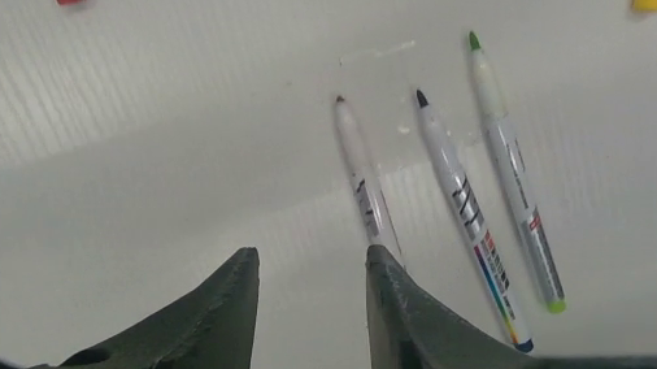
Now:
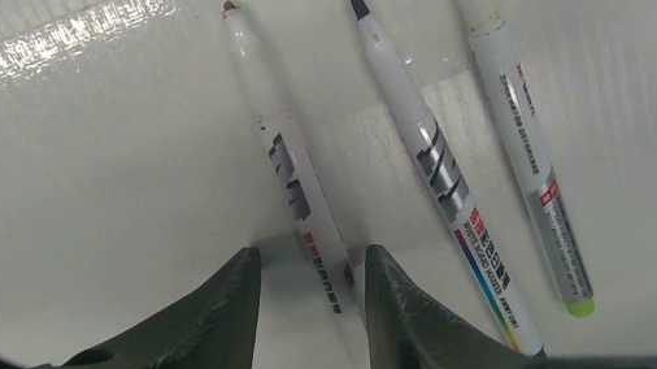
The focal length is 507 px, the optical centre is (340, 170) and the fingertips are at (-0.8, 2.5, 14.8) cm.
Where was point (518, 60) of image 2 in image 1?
[515, 136]
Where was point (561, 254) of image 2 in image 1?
[543, 265]
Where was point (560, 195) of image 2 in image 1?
[541, 224]
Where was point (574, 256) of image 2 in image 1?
[551, 267]
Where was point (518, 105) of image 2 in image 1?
[515, 164]
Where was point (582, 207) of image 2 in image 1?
[555, 233]
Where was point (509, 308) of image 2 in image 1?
[509, 304]
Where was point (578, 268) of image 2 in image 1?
[554, 275]
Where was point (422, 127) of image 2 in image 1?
[456, 176]
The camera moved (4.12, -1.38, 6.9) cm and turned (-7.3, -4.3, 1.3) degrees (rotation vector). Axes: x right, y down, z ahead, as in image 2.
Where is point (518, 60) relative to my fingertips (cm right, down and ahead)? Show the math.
Match in image 1: (515, 136)
Lens distortion: small
Without the rotation = (515, 136) rotated by (7.3, 4.3, -1.3) degrees = (561, 64)
Shift in x = 561 - 518 = 43 px
Pixels from centre = 561 - 340 = 221 px
Depth = (focal length * move right - pixels from centre * move ahead) / shift = (507 * 4.12 - 221 * 6.9) / 43 = (2088.84 - 1524.9) / 43 = 563.94 / 43 = 13.1 cm
Right of the camera = (x - centre x) * depth / focal length = (518 - 340) * 13.1 / 507 = 4.6 cm
Down from the camera = (y - centre y) * depth / focal length = (60 - 170) * 13.1 / 507 = -2.8 cm
Offset = (right, down, depth) - fingertips = (4.6, -2.8, 13.1) - (-0.8, 2.5, 14.8) = (5.4, -5.3, -1.7) cm
Between the fingers? no
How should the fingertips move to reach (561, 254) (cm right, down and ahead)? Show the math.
Match in image 1: (543, 265)
Lens distortion: small
Without the rotation = (543, 265) rotated by (7.3, 4.3, -1.3) degrees = (587, 196)
Shift in y = 196 - 254 = -58 px
Pixels from centre = 196 - 170 = 26 px
Depth = (focal length * move down - pixels from centre * move ahead) / shift = (507 * (-1.38) - 26 * 6.9) / (-58) = (-699.66 - 179.4) / (-58) = -879.06 / (-58) = 15.2 cm
Right of the camera = (x - centre x) * depth / focal length = (561 - 340) * 15.2 / 507 = 6.6 cm
Down from the camera = (y - centre y) * depth / focal length = (254 - 170) * 15.2 / 507 = 2.5 cm
Offset = (right, down, depth) - fingertips = (6.6, 2.5, 15.2) - (-0.8, 2.5, 14.8) = (7.4, 0.0, 0.4) cm
Between the fingers? no
